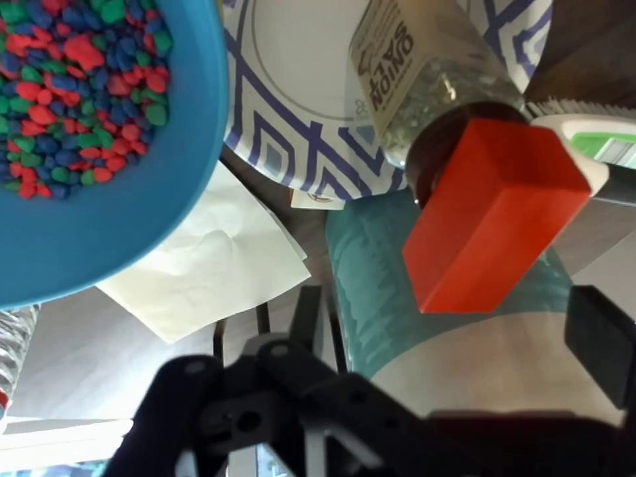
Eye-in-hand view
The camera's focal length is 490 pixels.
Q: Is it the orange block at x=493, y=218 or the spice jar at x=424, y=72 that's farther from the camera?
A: the spice jar
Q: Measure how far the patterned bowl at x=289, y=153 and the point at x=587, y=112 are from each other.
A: about 16.9 cm
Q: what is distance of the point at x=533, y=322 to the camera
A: about 20.3 cm
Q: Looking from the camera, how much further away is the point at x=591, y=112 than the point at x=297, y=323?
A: about 13.0 cm
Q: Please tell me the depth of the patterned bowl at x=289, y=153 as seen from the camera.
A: about 24.1 cm
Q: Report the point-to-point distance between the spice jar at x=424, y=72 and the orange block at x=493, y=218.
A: about 6.3 cm
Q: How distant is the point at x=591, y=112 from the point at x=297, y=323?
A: about 22.6 cm
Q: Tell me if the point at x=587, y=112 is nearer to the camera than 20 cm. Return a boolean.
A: false
